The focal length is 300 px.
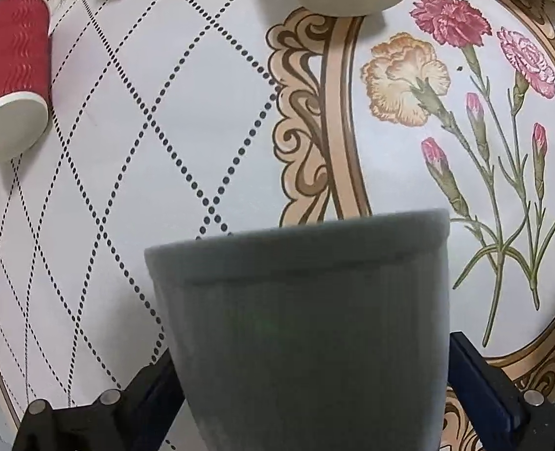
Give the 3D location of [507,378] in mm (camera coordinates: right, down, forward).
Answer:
(66, 45, 60)

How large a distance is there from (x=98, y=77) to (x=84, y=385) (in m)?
0.188

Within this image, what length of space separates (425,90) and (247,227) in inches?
3.86

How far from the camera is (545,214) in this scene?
10.0 cm

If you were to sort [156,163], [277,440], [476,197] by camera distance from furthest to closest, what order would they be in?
[156,163]
[476,197]
[277,440]

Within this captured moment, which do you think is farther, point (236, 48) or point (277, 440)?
point (236, 48)

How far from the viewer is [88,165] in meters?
0.141

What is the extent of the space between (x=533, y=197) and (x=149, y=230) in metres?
0.181

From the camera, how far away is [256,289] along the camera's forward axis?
0.057 metres

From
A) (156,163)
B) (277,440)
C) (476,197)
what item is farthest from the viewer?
(156,163)

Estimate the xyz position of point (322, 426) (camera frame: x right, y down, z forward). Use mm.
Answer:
(9, 46, 57)

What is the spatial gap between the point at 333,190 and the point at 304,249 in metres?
0.068

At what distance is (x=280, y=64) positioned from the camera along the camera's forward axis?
123mm

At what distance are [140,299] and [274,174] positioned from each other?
0.088 m

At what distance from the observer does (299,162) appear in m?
0.121

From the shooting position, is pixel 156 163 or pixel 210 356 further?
pixel 156 163

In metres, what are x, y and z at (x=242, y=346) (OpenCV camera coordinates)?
(-0.008, 0.025, 0.059)

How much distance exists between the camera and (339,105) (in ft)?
0.387

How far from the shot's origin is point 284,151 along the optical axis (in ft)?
0.400

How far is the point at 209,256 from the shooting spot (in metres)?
0.058

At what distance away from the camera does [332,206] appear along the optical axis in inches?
4.65

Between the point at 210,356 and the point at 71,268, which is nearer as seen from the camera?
the point at 210,356

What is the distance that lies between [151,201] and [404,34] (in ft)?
0.469
